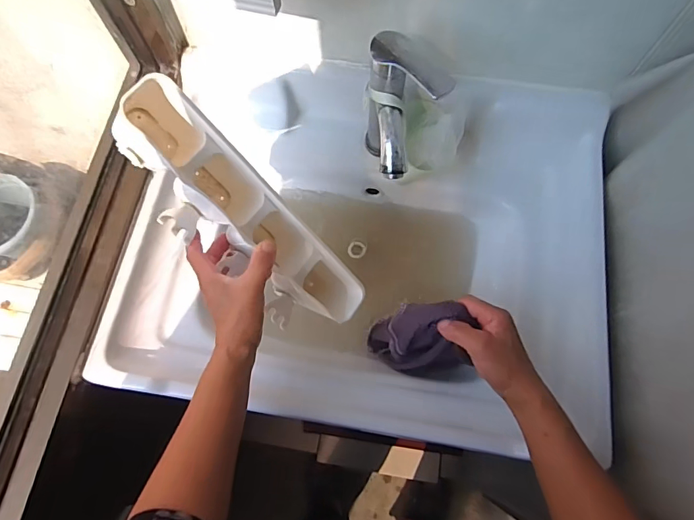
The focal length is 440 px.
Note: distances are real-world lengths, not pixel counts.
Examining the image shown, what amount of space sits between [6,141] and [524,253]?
119.0 centimetres

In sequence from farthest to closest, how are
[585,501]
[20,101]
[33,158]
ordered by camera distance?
[33,158] → [20,101] → [585,501]

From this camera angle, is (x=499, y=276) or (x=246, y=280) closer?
(x=246, y=280)

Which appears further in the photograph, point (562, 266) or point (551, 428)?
point (562, 266)

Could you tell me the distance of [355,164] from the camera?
0.678 metres

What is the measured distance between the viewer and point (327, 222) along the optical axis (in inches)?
26.93

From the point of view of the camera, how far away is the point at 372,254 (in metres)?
0.668

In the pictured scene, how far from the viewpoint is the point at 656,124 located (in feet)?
1.760

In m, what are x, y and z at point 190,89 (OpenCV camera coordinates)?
(-0.235, -0.255, 0.656)

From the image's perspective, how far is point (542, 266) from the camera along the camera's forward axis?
0.580 meters

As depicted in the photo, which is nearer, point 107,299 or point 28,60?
point 107,299

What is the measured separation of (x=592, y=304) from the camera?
1.753 ft

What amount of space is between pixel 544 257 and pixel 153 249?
20.31 inches

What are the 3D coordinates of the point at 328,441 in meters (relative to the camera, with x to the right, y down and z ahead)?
(-0.048, 0.468, 1.137)

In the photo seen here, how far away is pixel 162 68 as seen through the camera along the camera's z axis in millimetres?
635

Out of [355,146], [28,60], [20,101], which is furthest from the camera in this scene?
[20,101]

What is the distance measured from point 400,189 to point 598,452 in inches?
16.43

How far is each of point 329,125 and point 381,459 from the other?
2.829ft

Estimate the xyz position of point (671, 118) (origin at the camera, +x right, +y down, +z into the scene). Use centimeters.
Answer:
(37.4, -16.4, 51.3)

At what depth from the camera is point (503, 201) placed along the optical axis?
2.091 ft

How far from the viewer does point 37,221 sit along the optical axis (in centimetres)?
103.5

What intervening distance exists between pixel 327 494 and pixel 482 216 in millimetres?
931

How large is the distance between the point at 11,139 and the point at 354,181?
35.69 inches
